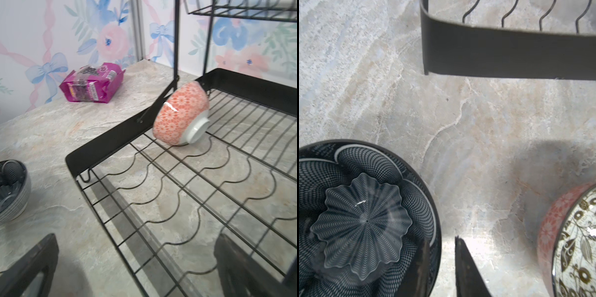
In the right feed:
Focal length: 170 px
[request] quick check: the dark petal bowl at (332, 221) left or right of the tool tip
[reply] Left, that's it.
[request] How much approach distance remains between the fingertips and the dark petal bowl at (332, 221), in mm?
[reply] Approx. 32 mm.
